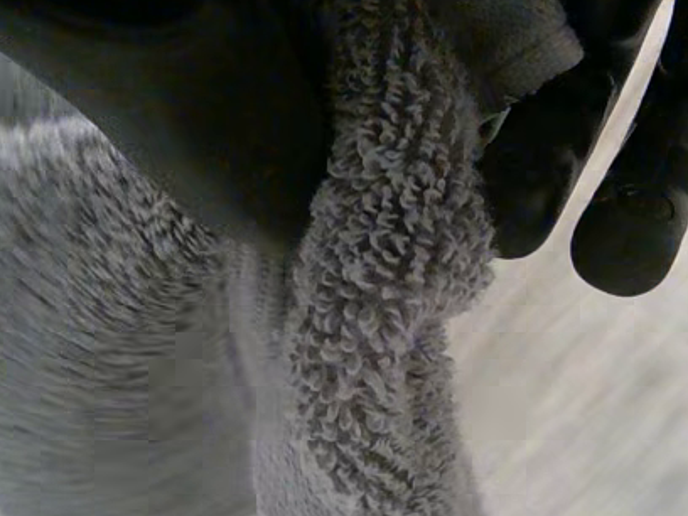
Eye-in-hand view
> Identify the one closer to the camera: the point at (x=665, y=471) or the point at (x=488, y=408).
(A) the point at (x=665, y=471) (B) the point at (x=488, y=408)
(A)
> What depth would a depth sensor at the camera report for the point at (x=671, y=341)?
(A) 224.9 centimeters (B) 83.5 centimeters (C) 137.1 centimeters (D) 50.9 centimeters
(D)
> Camera distance of the point at (x=567, y=267)?
(A) 57.7 centimeters (B) 20.1 centimeters (C) 28.6 centimeters (D) 40.6 centimeters
(A)
> Calculate the distance from the point at (x=570, y=267) to the point at (x=567, y=267). I need it in cm.
0.3 centimeters
> If I drew a straight line from the point at (x=665, y=471) to the point at (x=671, y=341), how long would it be?
(A) 10.5 centimeters (B) 4.9 centimeters
(A)
> How far away does the point at (x=609, y=417) sit from the point where this was shot?
(A) 414.0 centimeters (B) 205.0 centimeters (C) 101.5 centimeters (D) 50.3 centimeters
(D)
